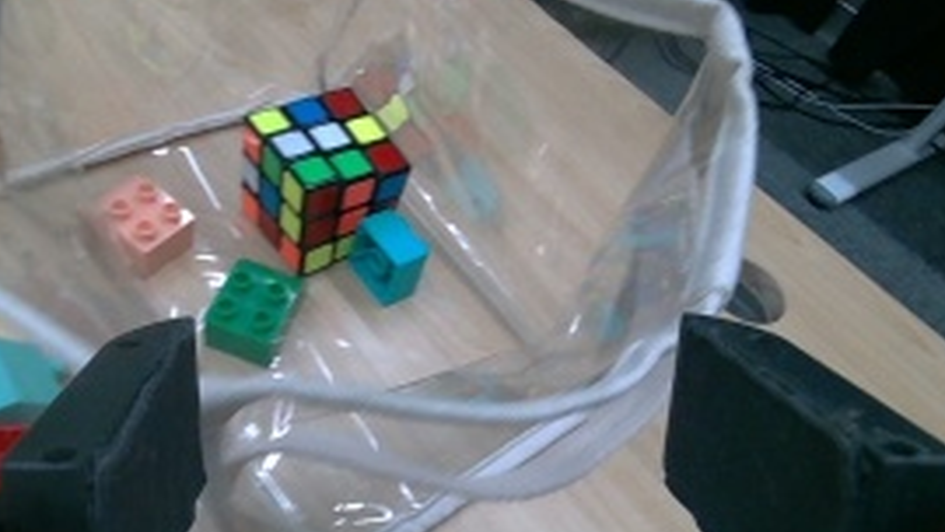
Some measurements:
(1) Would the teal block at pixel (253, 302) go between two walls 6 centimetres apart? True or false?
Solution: True.
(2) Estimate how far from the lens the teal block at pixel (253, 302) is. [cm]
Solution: 33.0 centimetres.
